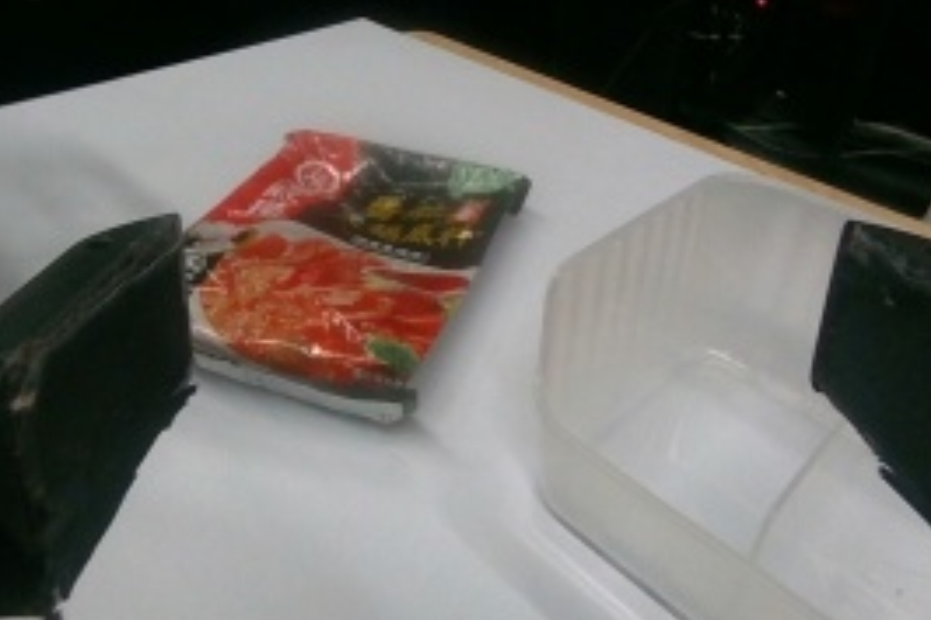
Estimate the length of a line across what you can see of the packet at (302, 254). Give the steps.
Physical span ≈ 13.5 cm
Opposite edges: (199, 224), (461, 301)
Apparent span = sqrt((461 - 199)^2 + (301 - 224)^2) = 273 px
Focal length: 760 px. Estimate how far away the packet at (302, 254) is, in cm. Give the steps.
Distance = focal length * physical span / apparent span = 760 * 13.5 / 273 = 37.6 cm
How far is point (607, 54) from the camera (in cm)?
177.8
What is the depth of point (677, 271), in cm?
32.0
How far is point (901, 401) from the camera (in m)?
0.081
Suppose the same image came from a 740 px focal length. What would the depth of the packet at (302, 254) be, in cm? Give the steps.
Distance = focal length * physical span / apparent span = 740 * 13.5 / 273 = 36.6 cm
